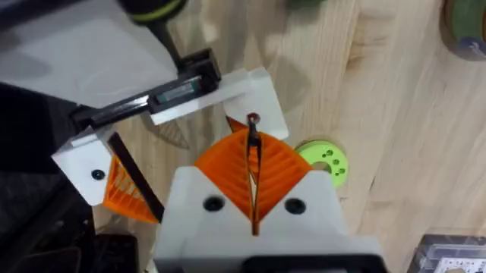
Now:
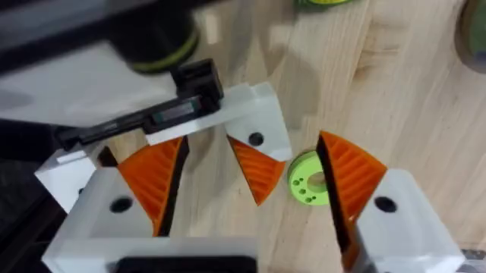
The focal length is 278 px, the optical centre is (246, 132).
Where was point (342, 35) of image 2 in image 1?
[333, 28]
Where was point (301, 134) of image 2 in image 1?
[298, 125]
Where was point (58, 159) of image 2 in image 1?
[72, 143]
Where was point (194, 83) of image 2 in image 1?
[193, 65]
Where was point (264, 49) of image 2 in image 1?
[259, 45]
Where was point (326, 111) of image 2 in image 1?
[322, 102]
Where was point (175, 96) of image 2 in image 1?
[176, 78]
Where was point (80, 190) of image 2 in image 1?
[94, 172]
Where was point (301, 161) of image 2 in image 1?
[300, 152]
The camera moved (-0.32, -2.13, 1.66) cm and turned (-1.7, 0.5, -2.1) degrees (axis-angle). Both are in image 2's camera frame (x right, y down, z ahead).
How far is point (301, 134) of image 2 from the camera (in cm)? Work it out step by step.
In image 1: (298, 125)
Lens distortion: small
Without the rotation = (298, 125) rotated by (1.7, -0.5, 2.1) degrees = (296, 119)
Shift in y = 119 - 134 = -15 px
Pixels from centre = 119 - 132 = -13 px
Depth = (focal length * move down - pixels from centre * move ahead) / shift = (278 * (-2.13) - (-13) * 1.66) / (-15) = (-592.14 - (-21.58)) / (-15) = -570.56 / (-15) = 38.0 cm
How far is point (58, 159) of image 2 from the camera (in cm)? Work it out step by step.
In image 1: (72, 143)
Lens distortion: small
Without the rotation = (72, 143) rotated by (1.7, -0.5, 2.1) degrees = (69, 128)
Shift in y = 128 - 159 = -31 px
Pixels from centre = 128 - 132 = -4 px
Depth = (focal length * move down - pixels from centre * move ahead) / shift = (278 * (-2.13) - (-4) * 1.66) / (-31) = (-592.14 - (-6.64)) / (-31) = -585.5 / (-31) = 18.9 cm
